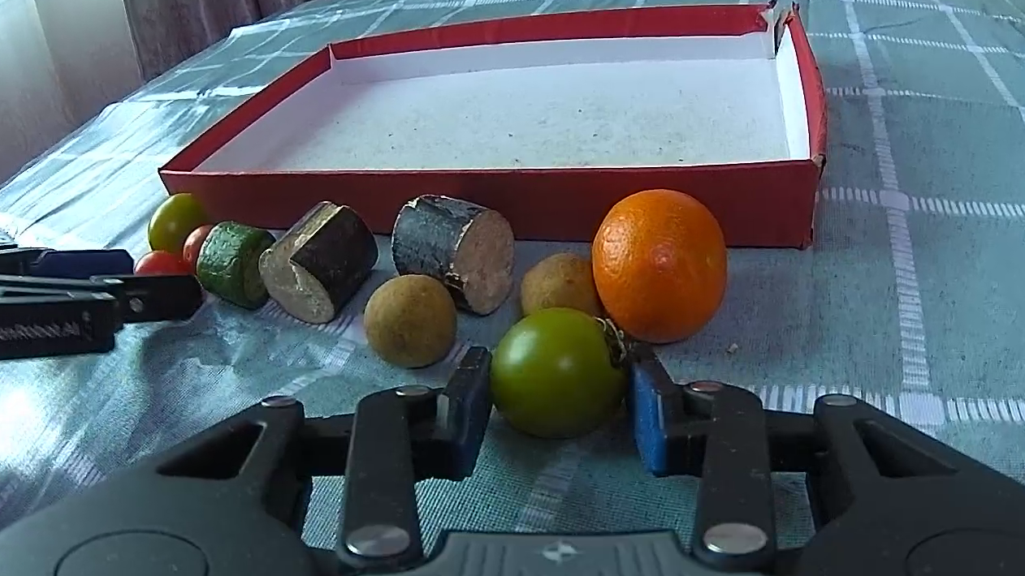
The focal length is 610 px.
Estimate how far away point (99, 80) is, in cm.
83.5
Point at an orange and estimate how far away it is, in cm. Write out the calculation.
Position in the image: (656, 249)
Edge pixels: (659, 189), (659, 341)
Size in pixels = 341 − 189 = 152 px
Physical size ≈ 4.3 cm
Distance from the camera = focal length × physical size ÷ size in pixels = 610 × 4.3 ÷ 152 = 17.3 cm
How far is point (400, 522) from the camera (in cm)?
6.0
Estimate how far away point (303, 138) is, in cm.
35.5
